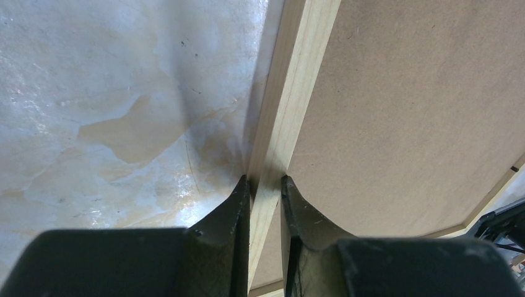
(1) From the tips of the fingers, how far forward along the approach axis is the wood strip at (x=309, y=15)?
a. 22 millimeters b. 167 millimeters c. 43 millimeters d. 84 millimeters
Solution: a
